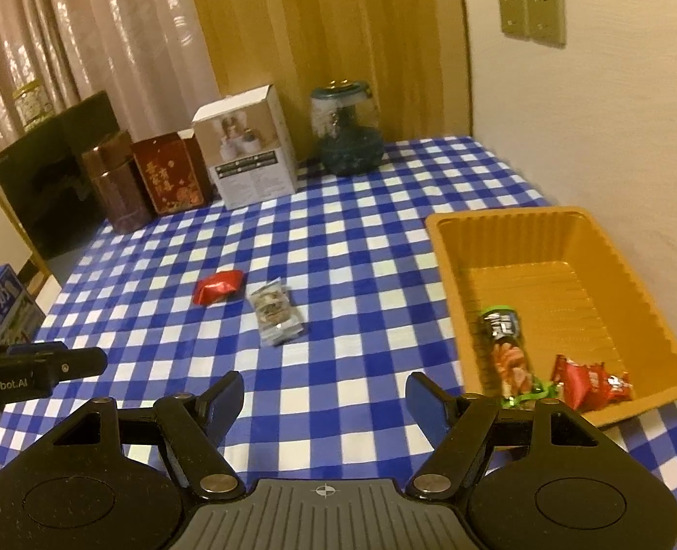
(1) Going by depth from the camera, is the orange tray @ (442, 247) the nearer one relative to the red snack packet @ (218, 287)? Answer yes or no.
Solution: yes
(2) Which is farther out, the surface at (115, 372) or the long tube-shaped snack @ (506, 349)? Reply in plain English.
Solution: The surface at (115, 372) is deeper.
(3) Now find how far the orange tray @ (442, 247) is from the dark snack @ (276, 313). Reply in plain English.
Solution: It's about 18.7 cm.
(4) Estimate how far the surface at (531, 215) lies from the surface at (504, 441) in the physical scene. Reply in plain English.
Solution: Roughly 36.8 cm.
(5) How far off is the dark snack @ (276, 313) from whoever took this picture? Reply in plain English.
Solution: Maybe 38.5 cm.
(6) I want to know how far the surface at (577, 272) is from the surface at (115, 372). Reply in plain English.
Solution: About 58.0 cm.
(7) Please give distance of the long tube-shaped snack @ (506, 349) from the surface at (354, 38). Reply in plain English.
Solution: roughly 60.3 cm
